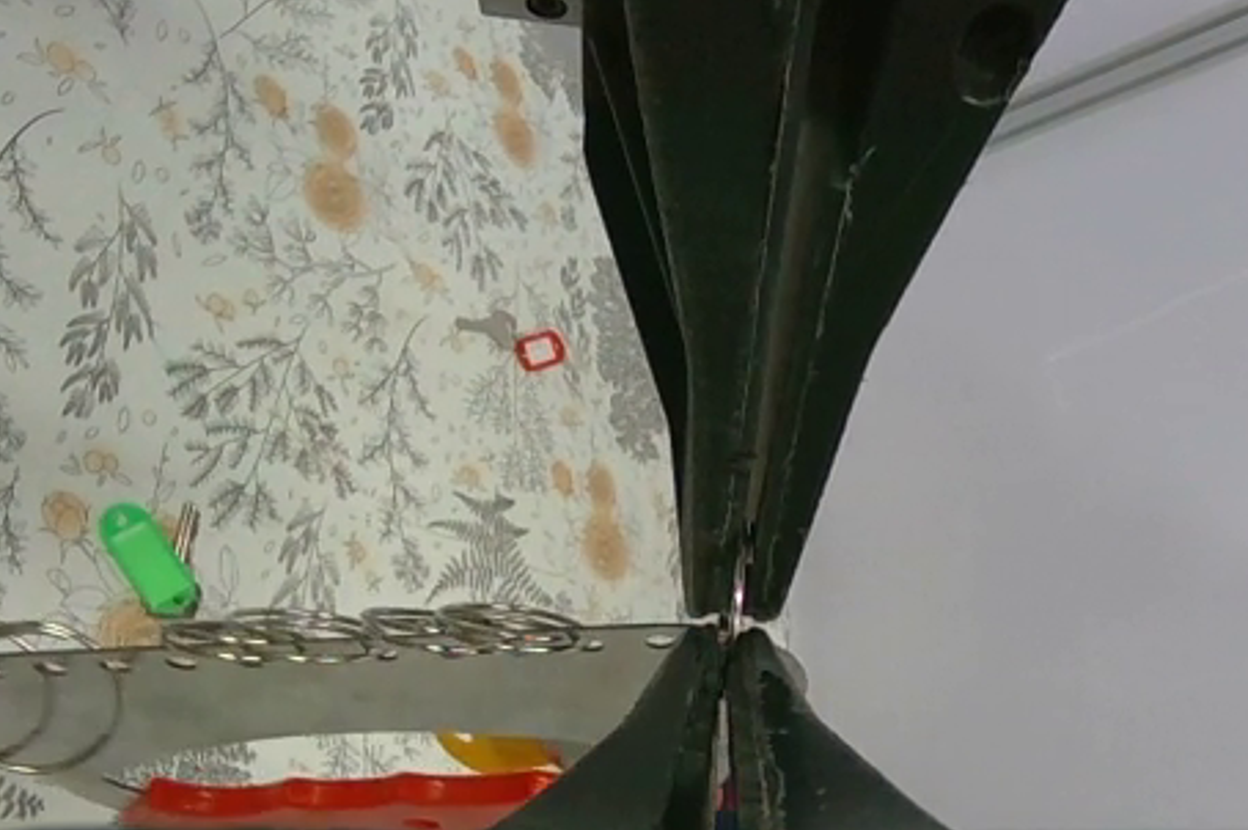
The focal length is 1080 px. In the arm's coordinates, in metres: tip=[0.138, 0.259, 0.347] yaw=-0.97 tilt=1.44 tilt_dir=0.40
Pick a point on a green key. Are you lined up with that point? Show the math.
Green key: at (133, 537)
Where the gripper would land if lowered vertically: (551, 688)
Offset right in the picture ≈ 0.070 m (measured in the arm's xy plane; from this camera angle, the point appears left of the landing spot)
Offset up in the picture ≈ 0.133 m
Picture right, in the arm's axes = (cos(yaw), sin(yaw)) = (cos(-0.97), sin(-0.97)) = (0.565, -0.825)
Picture up, in the arm's axes = (-sin(yaw), cos(yaw)) = (0.825, 0.565)
Move = offset right · picture right + offset up · picture up = 0.070 · (0.565, -0.825) + 0.133 · (0.825, 0.565) = (0.149, 0.017) m
Target = tip + move = (0.138, 0.259) + (0.149, 0.017) = (0.287, 0.276) m
Distance to move = √(0.149² + 0.017²) = 0.150 m
Lined up (within 0.02 m)? 0.150 ≥ 0.02, so no
